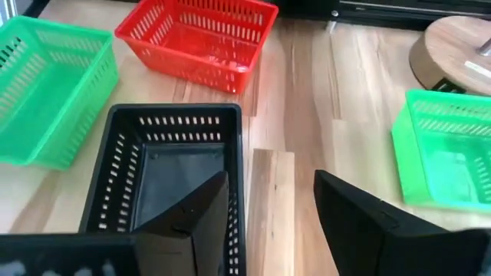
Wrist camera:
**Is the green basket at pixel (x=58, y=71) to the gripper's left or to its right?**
It's left for the green basket at pixel (x=58, y=71).

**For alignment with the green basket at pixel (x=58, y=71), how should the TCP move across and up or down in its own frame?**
Go 23.1 cm to the left and 2.8 cm up.

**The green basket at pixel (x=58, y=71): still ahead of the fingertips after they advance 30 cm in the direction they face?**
no

